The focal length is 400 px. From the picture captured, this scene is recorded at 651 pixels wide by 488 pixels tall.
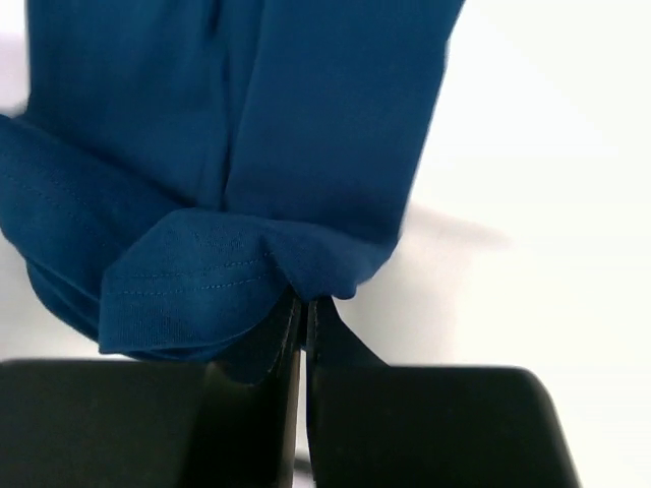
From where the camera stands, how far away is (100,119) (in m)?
0.202

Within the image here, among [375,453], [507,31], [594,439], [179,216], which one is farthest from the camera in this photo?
[594,439]

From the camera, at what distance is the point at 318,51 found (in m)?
0.181

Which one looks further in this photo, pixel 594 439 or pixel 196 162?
pixel 594 439

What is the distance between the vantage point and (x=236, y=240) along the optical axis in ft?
0.464

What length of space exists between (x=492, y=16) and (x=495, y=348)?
166mm

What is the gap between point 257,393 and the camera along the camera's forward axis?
1.70 inches

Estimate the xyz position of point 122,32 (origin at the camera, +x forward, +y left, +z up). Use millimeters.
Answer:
(195, 101, 108)

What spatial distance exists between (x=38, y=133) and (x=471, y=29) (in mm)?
197

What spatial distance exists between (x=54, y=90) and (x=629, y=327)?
0.326 m

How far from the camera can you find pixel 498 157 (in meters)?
0.192

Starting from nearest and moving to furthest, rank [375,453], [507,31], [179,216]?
[375,453], [179,216], [507,31]

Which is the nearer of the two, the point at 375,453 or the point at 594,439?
the point at 375,453

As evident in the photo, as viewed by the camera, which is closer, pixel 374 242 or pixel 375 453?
pixel 375 453

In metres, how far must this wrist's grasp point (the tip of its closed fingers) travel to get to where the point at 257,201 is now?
0.065

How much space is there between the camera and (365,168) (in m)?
0.192

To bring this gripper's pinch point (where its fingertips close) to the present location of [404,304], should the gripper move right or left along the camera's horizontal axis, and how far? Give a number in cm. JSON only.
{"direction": "right", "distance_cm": 5.0}

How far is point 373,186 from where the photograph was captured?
0.195 meters

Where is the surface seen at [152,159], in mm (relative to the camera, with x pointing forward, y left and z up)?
(196, 86, 45)

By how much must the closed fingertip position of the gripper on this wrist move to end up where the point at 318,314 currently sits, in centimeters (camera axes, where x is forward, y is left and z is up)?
(-3.9, -0.4, -0.1)

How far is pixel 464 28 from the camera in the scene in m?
0.179

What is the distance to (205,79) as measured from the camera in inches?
7.62

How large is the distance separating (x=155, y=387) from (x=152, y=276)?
4.67 inches

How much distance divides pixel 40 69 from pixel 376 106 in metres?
0.177

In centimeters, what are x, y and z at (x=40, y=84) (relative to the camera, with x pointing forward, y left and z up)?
(20.8, 15.1, 8.7)

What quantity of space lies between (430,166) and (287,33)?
0.092 metres

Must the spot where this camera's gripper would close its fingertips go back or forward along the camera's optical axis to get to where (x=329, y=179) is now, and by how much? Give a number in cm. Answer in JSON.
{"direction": "forward", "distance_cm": 4.2}
